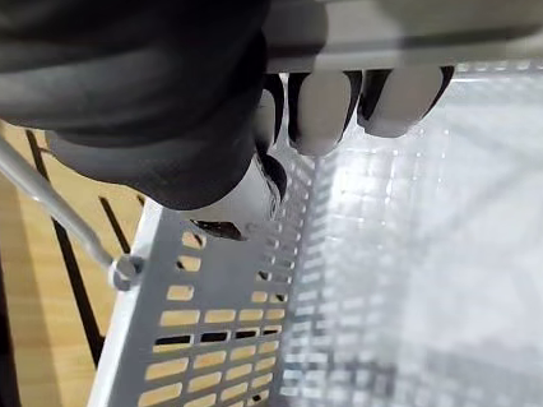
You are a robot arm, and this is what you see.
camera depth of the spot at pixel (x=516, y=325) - 11.1 inches
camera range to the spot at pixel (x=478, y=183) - 11.9 inches
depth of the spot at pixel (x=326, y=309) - 13.0 inches
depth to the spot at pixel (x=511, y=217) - 11.6 inches
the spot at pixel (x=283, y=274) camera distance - 12.9 inches
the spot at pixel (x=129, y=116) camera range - 2.4 inches
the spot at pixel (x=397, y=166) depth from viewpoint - 12.8 inches
